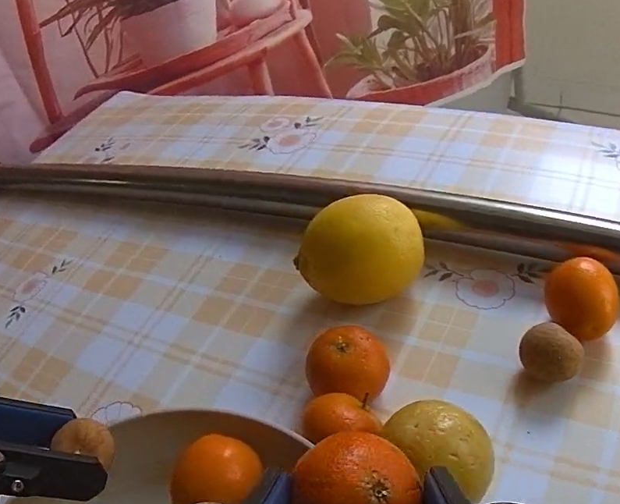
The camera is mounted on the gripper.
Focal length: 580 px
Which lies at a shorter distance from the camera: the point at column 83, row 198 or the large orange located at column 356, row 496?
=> The large orange located at column 356, row 496
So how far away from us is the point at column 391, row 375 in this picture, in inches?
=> About 10.6 inches
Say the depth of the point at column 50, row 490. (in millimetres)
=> About 181 millimetres
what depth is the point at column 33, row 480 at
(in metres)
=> About 0.175 metres
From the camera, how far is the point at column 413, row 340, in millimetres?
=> About 283 millimetres
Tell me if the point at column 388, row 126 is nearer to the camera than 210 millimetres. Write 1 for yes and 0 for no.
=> 0
